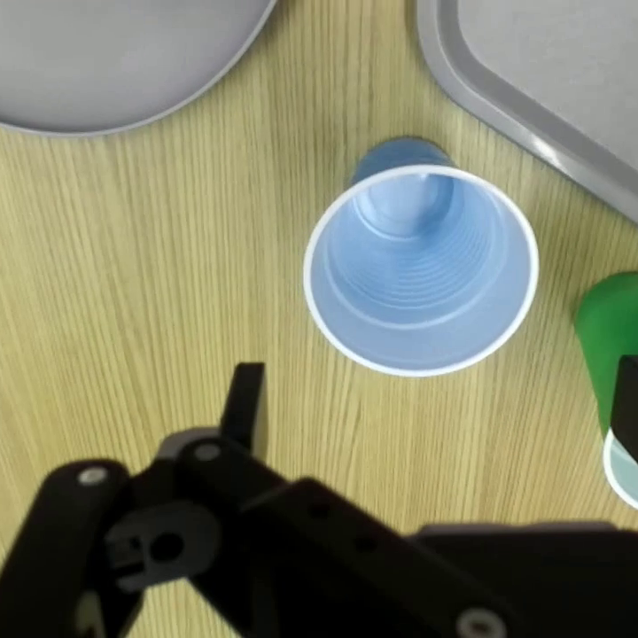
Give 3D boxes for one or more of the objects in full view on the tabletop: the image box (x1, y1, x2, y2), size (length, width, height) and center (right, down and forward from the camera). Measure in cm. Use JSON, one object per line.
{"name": "blue plastic cup", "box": [304, 137, 539, 377], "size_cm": [8.8, 8.8, 12.1], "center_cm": [4.5, -4.2, 31.1]}

